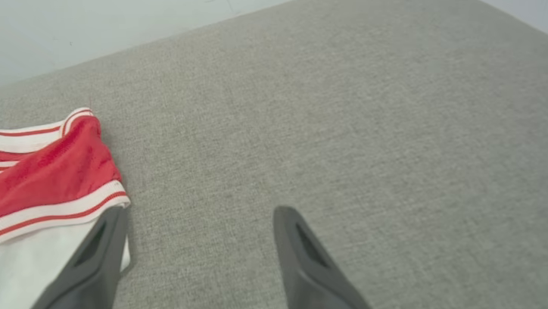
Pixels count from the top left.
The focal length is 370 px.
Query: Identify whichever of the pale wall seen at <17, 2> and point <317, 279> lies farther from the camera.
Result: The pale wall seen at <17, 2>.
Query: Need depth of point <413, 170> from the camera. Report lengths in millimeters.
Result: 209 mm.
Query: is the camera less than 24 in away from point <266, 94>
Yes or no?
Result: Yes.
